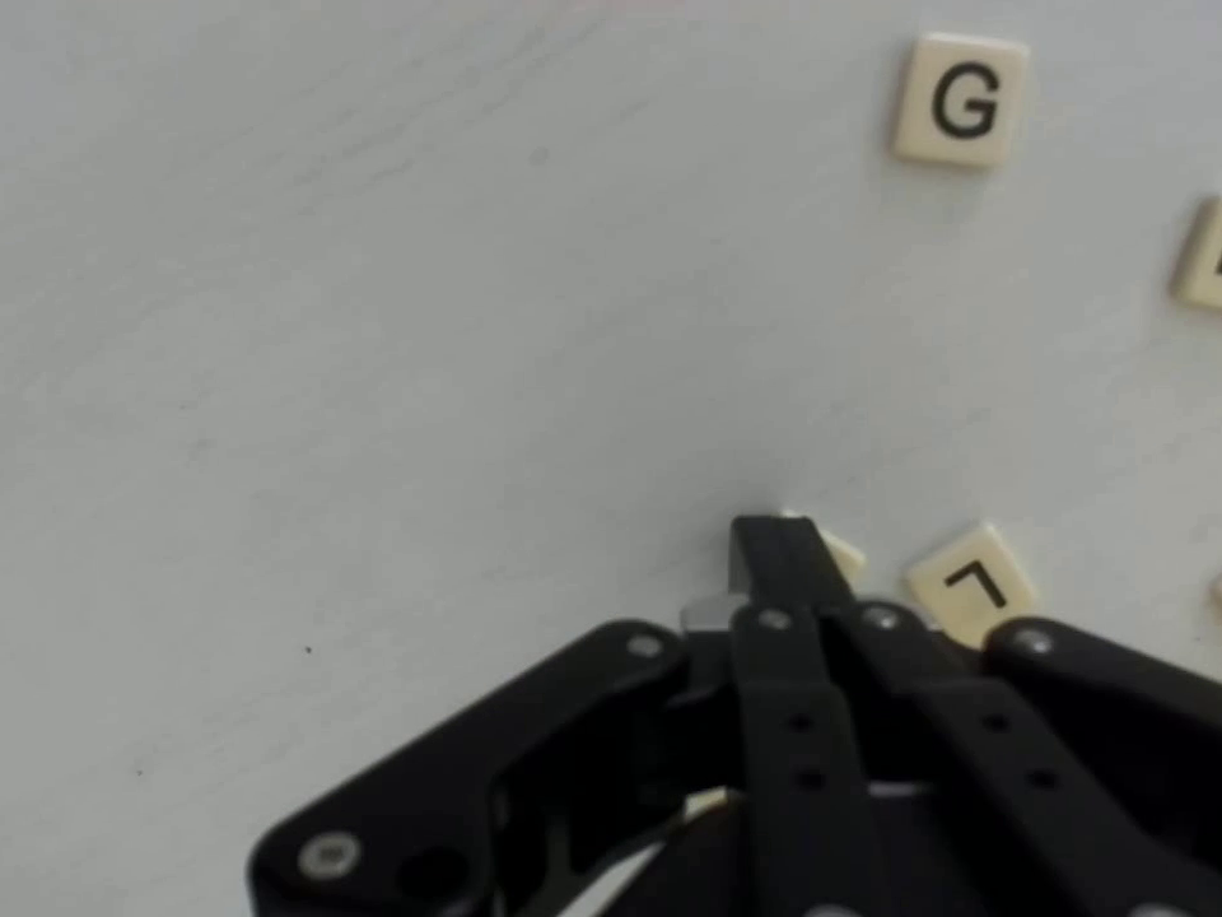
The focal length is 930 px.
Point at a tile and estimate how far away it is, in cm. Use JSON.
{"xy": [965, 78], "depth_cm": 15.0}
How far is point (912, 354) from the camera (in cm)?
16.5
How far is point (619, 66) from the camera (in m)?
0.15
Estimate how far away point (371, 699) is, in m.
0.18
